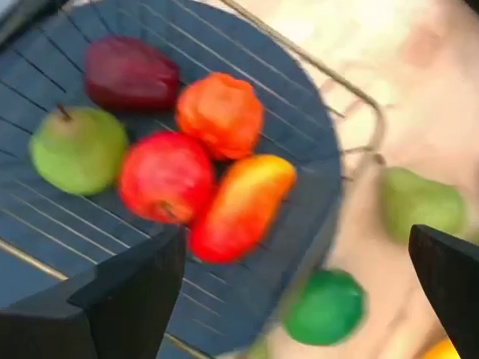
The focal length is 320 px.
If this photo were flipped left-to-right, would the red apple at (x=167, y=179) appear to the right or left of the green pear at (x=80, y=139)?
left

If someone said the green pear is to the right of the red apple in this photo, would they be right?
no

